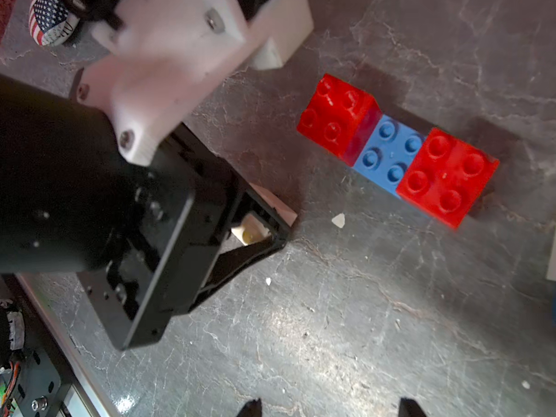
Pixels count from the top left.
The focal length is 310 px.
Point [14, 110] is 140 mm above the table.
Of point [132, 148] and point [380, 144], point [132, 148] is higher.
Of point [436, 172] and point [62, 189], point [436, 172] is lower.
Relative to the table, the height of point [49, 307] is 0 mm.
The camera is 183 mm above the table.
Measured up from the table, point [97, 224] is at 118 mm.
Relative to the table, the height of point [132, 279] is 106 mm.
